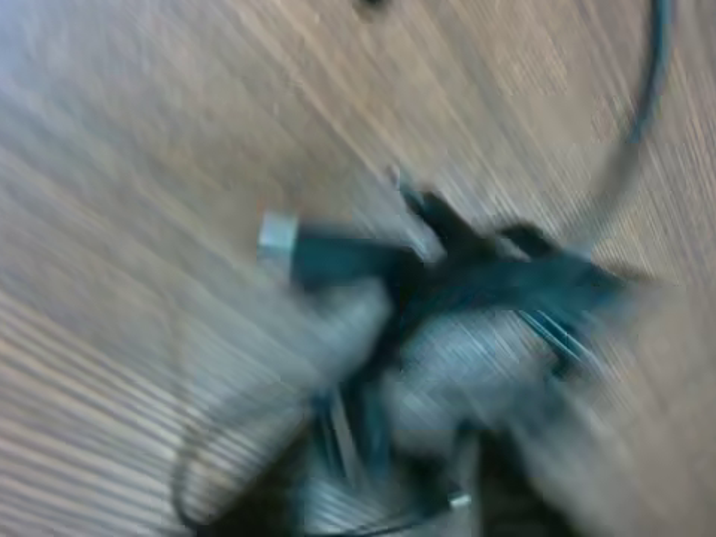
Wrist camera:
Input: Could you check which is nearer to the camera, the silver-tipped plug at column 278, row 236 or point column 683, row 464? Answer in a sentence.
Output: Between the silver-tipped plug at column 278, row 236 and point column 683, row 464, the one closer to the camera is the silver-tipped plug at column 278, row 236.
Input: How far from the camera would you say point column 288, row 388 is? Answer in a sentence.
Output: Point column 288, row 388 is at a depth of 0.225 m.
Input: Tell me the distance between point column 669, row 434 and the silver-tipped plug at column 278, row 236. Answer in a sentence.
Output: In the real scene, point column 669, row 434 and the silver-tipped plug at column 278, row 236 are separated by 0.342 m, point to point.
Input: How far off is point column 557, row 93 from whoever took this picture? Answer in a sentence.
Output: From the viewpoint of this photo, point column 557, row 93 is 0.198 m away.
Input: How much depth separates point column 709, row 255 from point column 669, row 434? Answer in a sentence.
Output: Relative to point column 709, row 255, point column 669, row 434 is further back by 0.076 m.
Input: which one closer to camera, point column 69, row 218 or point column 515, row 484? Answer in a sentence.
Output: Between point column 69, row 218 and point column 515, row 484, the one closer to the camera is point column 515, row 484.
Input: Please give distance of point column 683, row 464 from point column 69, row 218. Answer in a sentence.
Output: Point column 683, row 464 and point column 69, row 218 sit about 0.459 m from each other.
